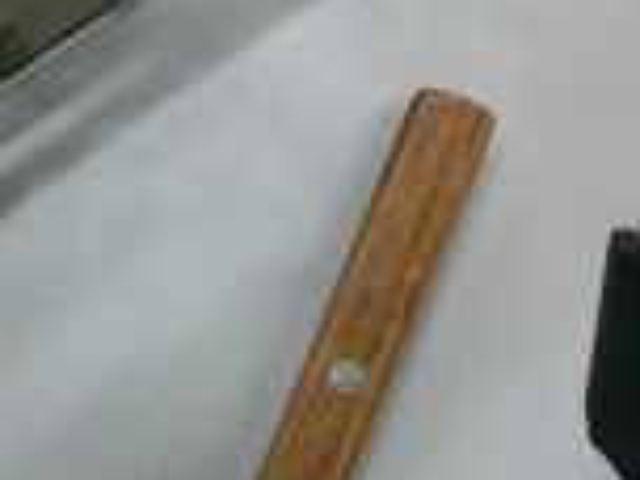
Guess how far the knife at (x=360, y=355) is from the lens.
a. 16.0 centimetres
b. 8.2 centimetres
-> a
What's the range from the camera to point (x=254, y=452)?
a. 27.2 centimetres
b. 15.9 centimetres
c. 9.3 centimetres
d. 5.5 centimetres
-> b
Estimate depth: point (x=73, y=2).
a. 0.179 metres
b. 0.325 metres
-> a
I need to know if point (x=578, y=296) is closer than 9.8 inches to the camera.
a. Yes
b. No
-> a
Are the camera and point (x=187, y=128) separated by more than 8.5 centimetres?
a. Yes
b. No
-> a
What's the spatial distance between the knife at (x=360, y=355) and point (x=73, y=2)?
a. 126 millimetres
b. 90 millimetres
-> b
